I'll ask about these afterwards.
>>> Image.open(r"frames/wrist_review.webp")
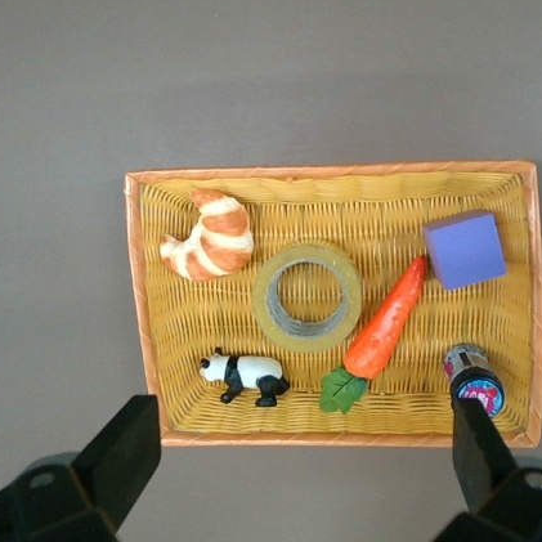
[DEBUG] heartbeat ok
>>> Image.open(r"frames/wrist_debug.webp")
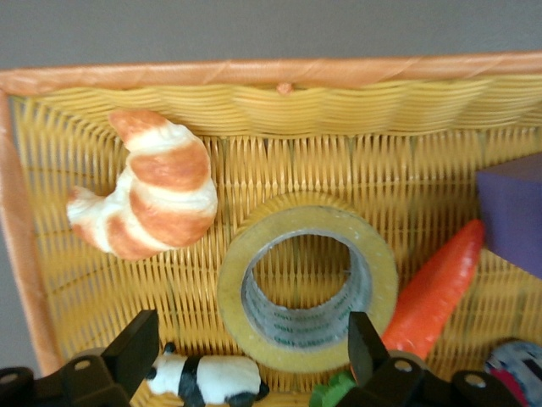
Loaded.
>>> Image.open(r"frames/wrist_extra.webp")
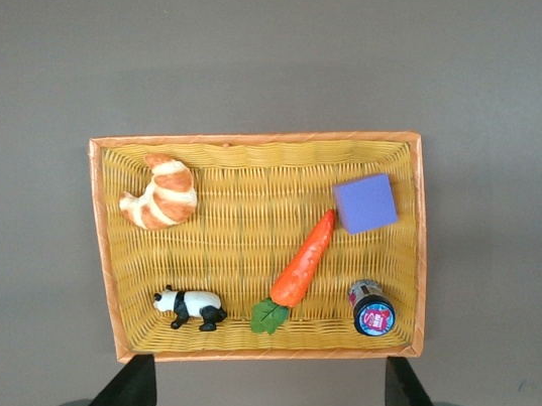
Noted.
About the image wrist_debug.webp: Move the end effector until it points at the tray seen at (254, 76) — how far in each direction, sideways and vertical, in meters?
0.000 m to the right and 0.128 m up
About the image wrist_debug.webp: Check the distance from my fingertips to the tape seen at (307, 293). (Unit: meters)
0.100 m
